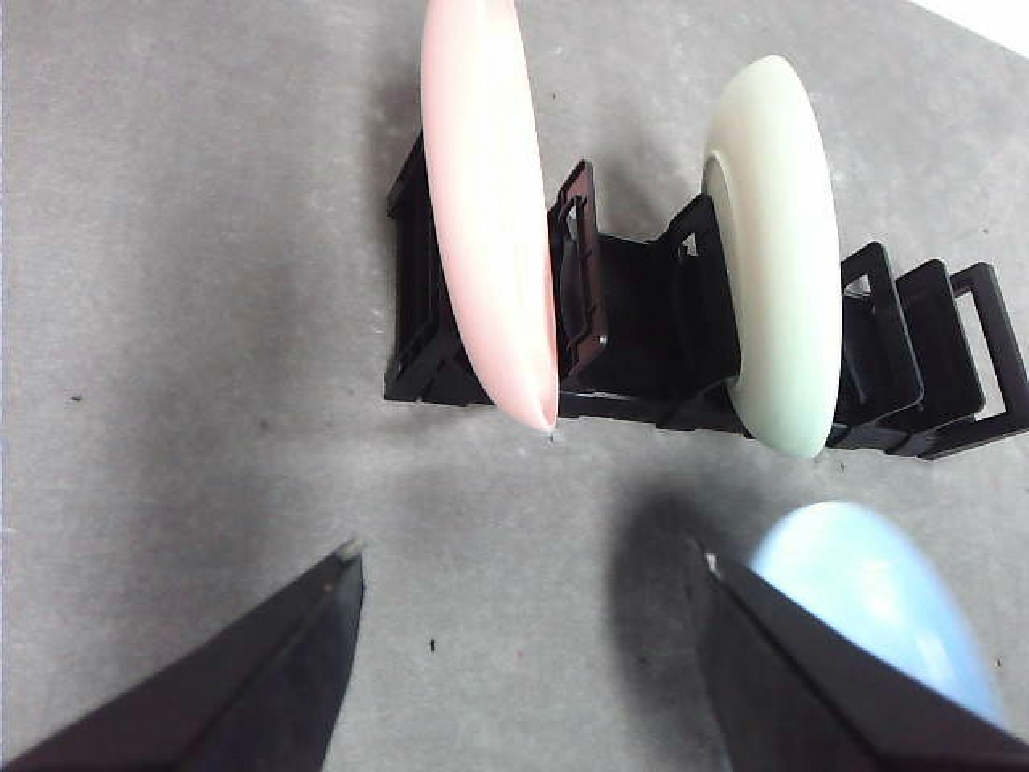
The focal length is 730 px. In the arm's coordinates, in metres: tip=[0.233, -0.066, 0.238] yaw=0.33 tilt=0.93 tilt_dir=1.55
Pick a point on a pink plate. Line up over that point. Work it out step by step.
Pink plate: at (491, 193)
Going straight down, the gripper lands at: (306, 695)
Gap right in the image ≈ 0.011 m
Gap up in the image ≈ 0.131 m
Image right, in the arm's axes = (cos(yaw), sin(yaw)) = (cos(0.33), sin(0.33)) = (0.946, 0.324)
Image up, in the arm's axes = (-sin(yaw), cos(yaw)) = (-0.324, 0.946)
Move = gap right × image right + gap up × image up = 0.011 × (0.946, 0.324) + 0.131 × (-0.324, 0.946) = (-0.032, 0.127) m
New position = tip + move = (0.233, -0.066) + (-0.032, 0.127) = (0.201, 0.061) m
Distance to move = √((-0.032)² + 0.127²) = 0.131 m
Lined up already (within 0.02 m)? 0.131 ≥ 0.02, so no
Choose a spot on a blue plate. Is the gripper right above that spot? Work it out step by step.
Blue plate: at (877, 597)
Going straight down, the gripper lands at: (306, 695)
Gap right in the image ≈ 0.253 m
Gap up in the image ≈ 0.047 m
Image right, in the arm's axes = (cos(yaw), sin(yaw)) = (cos(0.33), sin(0.33)) = (0.946, 0.324)
Image up, in the arm's axes = (-sin(yaw), cos(yaw)) = (-0.324, 0.946)
Move = gap right × image right + gap up × image up = 0.253 × (0.946, 0.324) + 0.047 × (-0.324, 0.946) = (0.224, 0.126) m
New position = tip + move = (0.233, -0.066) + (0.224, 0.126) = (0.457, 0.060) m
Distance to move = √(0.224² + 0.126²) = 0.257 m
Lined up (within 0.02 m)? 0.257 ≥ 0.02, so no
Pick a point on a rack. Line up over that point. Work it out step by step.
Rack: at (643, 322)
Going straight down, the gripper lands at: (306, 695)
Gap right in the image ≈ 0.168 m
Gap up in the image ≈ 0.213 m
Image right, in the arm's axes = (cos(yaw), sin(yaw)) = (cos(0.33), sin(0.33)) = (0.946, 0.324)
Image up, in the arm's axes = (-sin(yaw), cos(yaw)) = (-0.324, 0.946)
Move = gap right × image right + gap up × image up = 0.168 × (0.946, 0.324) + 0.213 × (-0.324, 0.946) = (0.090, 0.256) m
New position = tip + move = (0.233, -0.066) + (0.090, 0.256) = (0.323, 0.190) m
Distance to move = √(0.090² + 0.256²) = 0.271 m
Lined up already (within 0.02 m)? 0.271 ≥ 0.02, so no
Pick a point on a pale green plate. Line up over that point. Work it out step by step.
Pale green plate: at (787, 242)
Going straight down, the gripper lands at: (306, 695)
Gap right in the image ≈ 0.143 m
Gap up in the image ≈ 0.160 m
Image right, in the arm's axes = (cos(yaw), sin(yaw)) = (cos(0.33), sin(0.33)) = (0.946, 0.324)
Image up, in the arm's axes = (-sin(yaw), cos(yaw)) = (-0.324, 0.946)
Move = gap right × image right + gap up × image up = 0.143 × (0.946, 0.324) + 0.160 × (-0.324, 0.946) = (0.083, 0.198) m
New position = tip + move = (0.233, -0.066) + (0.083, 0.198) = (0.316, 0.132) m
Distance to move = √(0.083² + 0.198²) = 0.215 m
Lined up already (within 0.02 m)? 0.215 ≥ 0.02, so no
